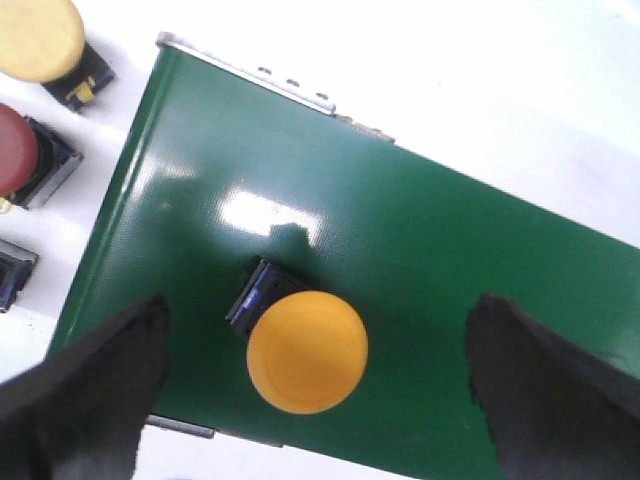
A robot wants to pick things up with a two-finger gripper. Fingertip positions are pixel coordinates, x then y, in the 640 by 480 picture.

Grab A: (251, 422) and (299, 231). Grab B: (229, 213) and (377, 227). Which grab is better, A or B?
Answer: A

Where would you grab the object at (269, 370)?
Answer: [[225, 379], [363, 283]]

